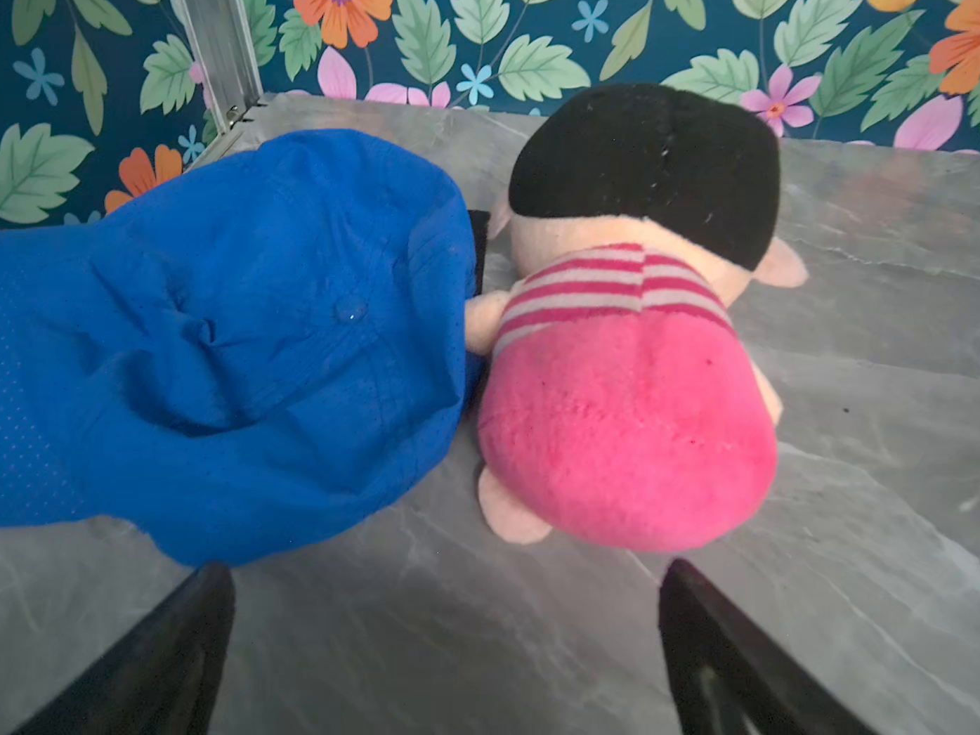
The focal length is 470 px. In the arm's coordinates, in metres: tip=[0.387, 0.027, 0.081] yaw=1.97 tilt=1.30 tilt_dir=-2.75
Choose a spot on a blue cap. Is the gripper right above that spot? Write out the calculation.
Blue cap: pixel (197, 367)
Spot straight below the gripper: (441, 684)
Gap right in the image ≈ -0.097 m
Gap up in the image ≈ 0.091 m
Image right, in the arm's axes = (cos(yaw), sin(yaw)) = (cos(1.97), sin(1.97)) = (-0.389, 0.921)
Image up, in the arm's axes = (-sin(yaw), cos(yaw)) = (-0.921, -0.389)
Move = gap right × image right + gap up × image up = -0.097 × (-0.389, 0.921) + 0.091 × (-0.921, -0.389) = (-0.046, -0.125) m
New position = tip + move = (0.387, 0.027) + (-0.046, -0.125) = (0.341, -0.098) m
Length of the move = √((-0.046)² + (-0.125)²) = 0.133 m
Lined up (within 0.02 m)? 0.133 ≥ 0.02, so no
